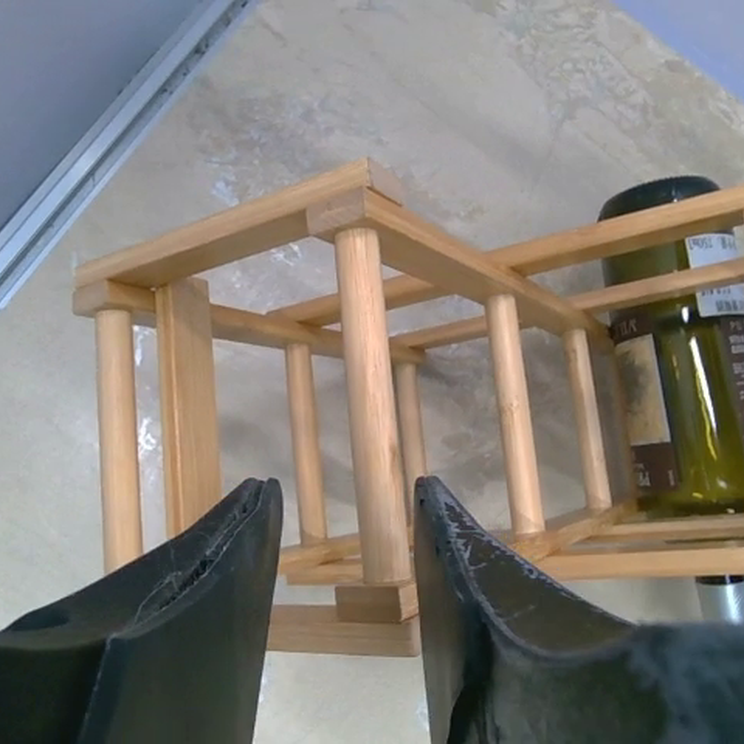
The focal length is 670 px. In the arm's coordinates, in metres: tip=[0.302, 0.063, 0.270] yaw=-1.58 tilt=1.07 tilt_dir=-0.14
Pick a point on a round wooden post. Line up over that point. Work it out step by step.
Round wooden post: pixel (377, 468)
Where the gripper would land: (259, 514)
Gap right in the picture ≈ 0.013 m
Gap up in the picture ≈ 0.007 m
Picture right, in the arm's axes = (cos(yaw), sin(yaw)) = (cos(-1.58), sin(-1.58)) = (-0.009, -1.000)
Picture up, in the arm's axes = (-sin(yaw), cos(yaw)) = (1.000, -0.009)
Move = gap right × picture right + gap up × picture up = 0.013 × (-0.009, -1.000) + 0.007 × (1.000, -0.009) = (0.007, -0.013) m
New position = tip + move = (0.302, 0.063) + (0.007, -0.013) = (0.309, 0.050) m
Length of the move = √(0.007² + (-0.013)²) = 0.015 m
Lined up before moving (within 0.02 m)? 0.015 < 0.02, so yes
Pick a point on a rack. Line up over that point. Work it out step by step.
Rack: pixel (140, 287)
Where the gripper would land: (259, 514)
Gap right in the picture ≈ -0.058 m
Gap up in the picture ≈ 0.076 m
Picture right, in the arm's axes = (cos(yaw), sin(yaw)) = (cos(-1.58), sin(-1.58)) = (-0.009, -1.000)
Picture up, in the arm's axes = (-sin(yaw), cos(yaw)) = (1.000, -0.009)
Move = gap right × picture right + gap up × picture up = -0.058 × (-0.009, -1.000) + 0.076 × (1.000, -0.009) = (0.077, 0.057) m
New position = tip + move = (0.302, 0.063) + (0.077, 0.057) = (0.379, 0.120) m
Length of the move = √(0.077² + 0.057²) = 0.096 m
Lined up before moving (within 0.02 m)? 0.096 ≥ 0.02, so no
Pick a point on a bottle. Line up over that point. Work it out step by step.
Bottle: pixel (687, 347)
Where the gripper would land: (259, 514)
Gap right in the picture ≈ 0.214 m
Gap up in the picture ≈ 0.087 m
Picture right, in the arm's axes = (cos(yaw), sin(yaw)) = (cos(-1.58), sin(-1.58)) = (-0.009, -1.000)
Picture up, in the arm's axes = (-sin(yaw), cos(yaw)) = (1.000, -0.009)
Move = gap right × picture right + gap up × picture up = 0.214 × (-0.009, -1.000) + 0.087 × (1.000, -0.009) = (0.085, -0.215) m
New position = tip + move = (0.302, 0.063) + (0.085, -0.215) = (0.387, -0.152) m
Length of the move = √(0.085² + (-0.215)²) = 0.231 m
Lined up before moving (within 0.02 m)? 0.231 ≥ 0.02, so no
